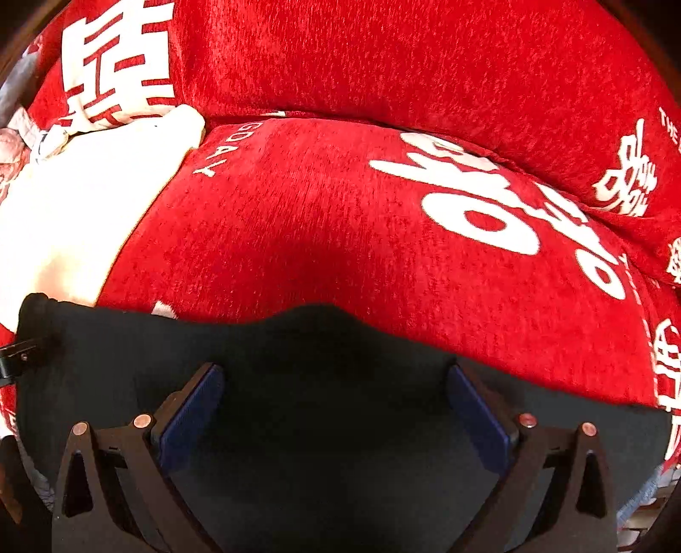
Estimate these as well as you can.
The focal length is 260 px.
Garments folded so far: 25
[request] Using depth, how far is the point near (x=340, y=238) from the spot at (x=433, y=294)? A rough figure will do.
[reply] about 7 cm
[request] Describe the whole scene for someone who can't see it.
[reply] A two-jawed gripper reaches in from the bottom of the view over a piece of black fabric. Behind it is plush red fabric printed with white lettering and Chinese-style characters. A pale cream cloth lies on the left side.
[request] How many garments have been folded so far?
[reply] 25 garments
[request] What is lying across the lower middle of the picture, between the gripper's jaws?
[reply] A piece of black fabric
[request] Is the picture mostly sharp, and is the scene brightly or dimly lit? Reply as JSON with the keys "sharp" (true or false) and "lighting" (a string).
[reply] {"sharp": true, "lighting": "bright"}
